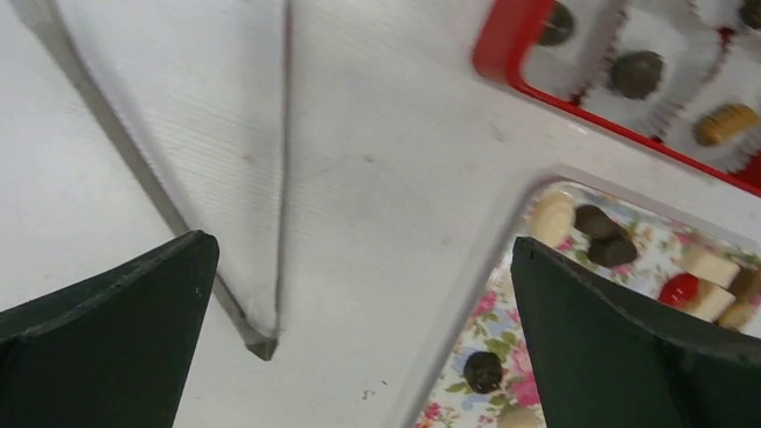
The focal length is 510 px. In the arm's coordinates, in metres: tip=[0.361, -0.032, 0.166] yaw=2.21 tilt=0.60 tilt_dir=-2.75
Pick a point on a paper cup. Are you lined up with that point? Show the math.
Paper cup: pixel (758, 79)
Spot straight below the gripper: (327, 136)
Gap right in the picture: about 0.274 m
Gap up in the picture: about 0.033 m
Picture right, in the arm's axes = (cos(yaw), sin(yaw)) = (cos(2.21), sin(2.21)) = (-0.597, 0.803)
Picture up, in the arm's axes = (-sin(yaw), cos(yaw)) = (-0.803, -0.597)
Move = gap right * picture right + gap up * picture up = 0.274 * (-0.597, 0.803) + 0.033 * (-0.803, -0.597) = (-0.190, 0.200) m
Goal = tip + move = (0.361, -0.032) + (-0.190, 0.200) = (0.171, 0.168) m
Length of the move = sqrt((-0.190)^2 + 0.200^2) = 0.276 m
Lined up (within 0.02 m)? 0.276 >= 0.02, so no
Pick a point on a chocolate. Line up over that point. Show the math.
Chocolate: pixel (637, 68)
Spot straight below the gripper: (327, 136)
Gap right in the picture: about 0.178 m
Gap up in the picture: about 0.041 m
Picture right, in the arm's axes = (cos(yaw), sin(yaw)) = (cos(2.21), sin(2.21)) = (-0.597, 0.803)
Picture up, in the arm's axes = (-sin(yaw), cos(yaw)) = (-0.803, -0.597)
Move = gap right * picture right + gap up * picture up = 0.178 * (-0.597, 0.803) + 0.041 * (-0.803, -0.597) = (-0.139, 0.118) m
Goal = tip + move = (0.361, -0.032) + (-0.139, 0.118) = (0.222, 0.086) m
Length of the move = sqrt((-0.139)^2 + 0.118^2) = 0.182 m
Lined up before moving (within 0.02 m)? 0.182 >= 0.02, so no
